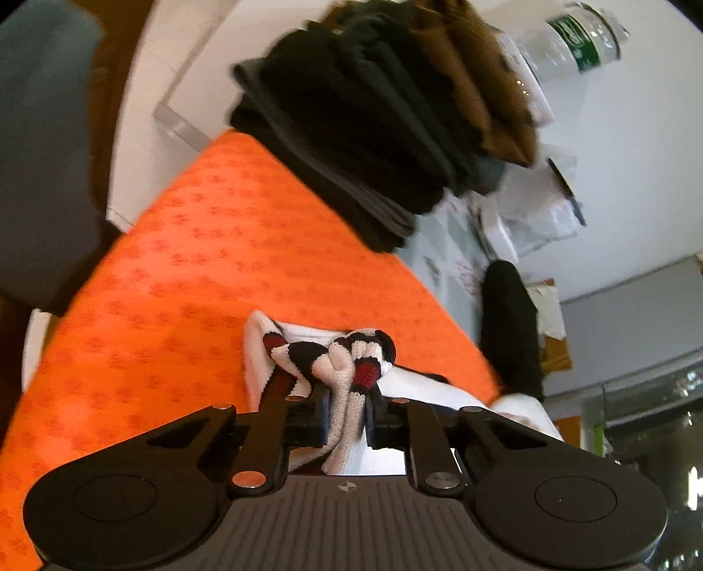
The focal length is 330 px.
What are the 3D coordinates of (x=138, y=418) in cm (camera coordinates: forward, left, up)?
(16.4, 12.8, -6.9)

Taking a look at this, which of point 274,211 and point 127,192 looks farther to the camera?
point 127,192

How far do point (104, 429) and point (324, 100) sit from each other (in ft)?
1.05

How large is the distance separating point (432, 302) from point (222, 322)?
343 millimetres

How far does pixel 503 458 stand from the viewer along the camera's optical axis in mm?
65

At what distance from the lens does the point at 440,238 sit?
2.004ft

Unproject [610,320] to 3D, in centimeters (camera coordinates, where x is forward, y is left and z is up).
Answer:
(118.6, -123.5, -6.6)

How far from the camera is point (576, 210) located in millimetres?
655

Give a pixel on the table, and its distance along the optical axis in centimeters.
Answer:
[197, 256], 23.0 centimeters

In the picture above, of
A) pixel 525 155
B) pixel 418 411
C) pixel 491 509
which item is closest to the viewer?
pixel 491 509

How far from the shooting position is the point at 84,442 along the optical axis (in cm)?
13.2

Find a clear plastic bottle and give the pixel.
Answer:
(576,39)

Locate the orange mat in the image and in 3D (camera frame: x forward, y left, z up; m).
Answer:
(175, 264), at (0.214, 0.124, 0.030)

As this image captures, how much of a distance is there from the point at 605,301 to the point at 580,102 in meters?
0.99

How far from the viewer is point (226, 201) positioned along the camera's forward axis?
0.862ft

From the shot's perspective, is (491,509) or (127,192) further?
(127,192)

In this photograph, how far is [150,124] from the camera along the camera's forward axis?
0.99 m

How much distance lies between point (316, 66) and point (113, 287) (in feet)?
0.84

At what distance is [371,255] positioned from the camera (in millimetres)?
406

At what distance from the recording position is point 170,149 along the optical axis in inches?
40.98
